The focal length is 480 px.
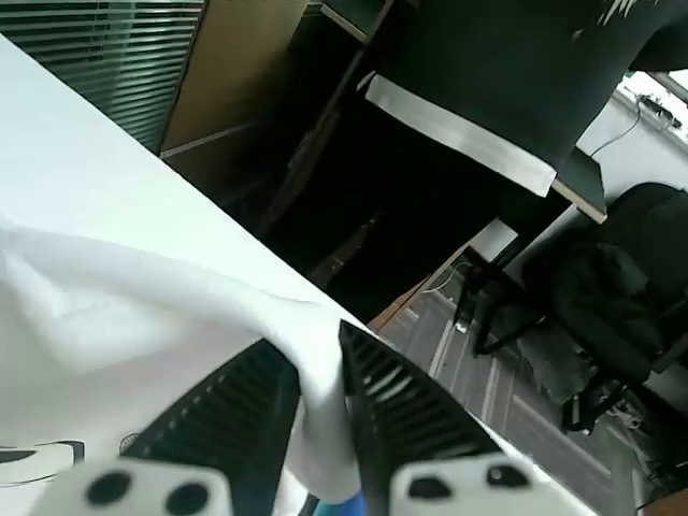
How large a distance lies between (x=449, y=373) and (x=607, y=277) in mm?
773

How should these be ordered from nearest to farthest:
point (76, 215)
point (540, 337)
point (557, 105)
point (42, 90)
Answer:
point (76, 215)
point (42, 90)
point (557, 105)
point (540, 337)

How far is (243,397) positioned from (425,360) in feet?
6.503

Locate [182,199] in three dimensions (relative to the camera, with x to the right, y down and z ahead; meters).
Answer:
(-0.212, -0.073, 0.601)

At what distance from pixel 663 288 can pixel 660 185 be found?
1.533 ft

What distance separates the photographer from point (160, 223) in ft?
1.822

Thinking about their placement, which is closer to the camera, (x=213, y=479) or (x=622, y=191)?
(x=213, y=479)

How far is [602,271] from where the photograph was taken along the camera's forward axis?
2.056 metres

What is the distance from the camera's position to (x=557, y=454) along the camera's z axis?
6.740 feet

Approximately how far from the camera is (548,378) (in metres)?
2.359

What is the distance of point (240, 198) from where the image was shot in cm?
215.3

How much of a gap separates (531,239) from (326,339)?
2411 millimetres

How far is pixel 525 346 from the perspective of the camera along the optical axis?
96.82 inches

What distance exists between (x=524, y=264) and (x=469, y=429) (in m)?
2.537

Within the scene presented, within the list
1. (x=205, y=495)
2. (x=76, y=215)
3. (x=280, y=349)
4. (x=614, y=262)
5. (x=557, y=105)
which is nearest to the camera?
(x=205, y=495)

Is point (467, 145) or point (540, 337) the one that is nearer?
point (467, 145)

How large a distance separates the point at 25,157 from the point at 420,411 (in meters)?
0.575

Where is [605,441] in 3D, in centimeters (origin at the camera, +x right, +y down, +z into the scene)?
(119.7, 86.8, 230.9)

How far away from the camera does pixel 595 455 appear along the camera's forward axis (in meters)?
2.188

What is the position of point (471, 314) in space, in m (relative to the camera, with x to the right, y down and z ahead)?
(0.592, 0.281, 2.434)

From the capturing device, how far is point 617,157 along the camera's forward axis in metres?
2.292

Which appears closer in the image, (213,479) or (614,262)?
(213,479)

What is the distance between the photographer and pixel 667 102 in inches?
83.02
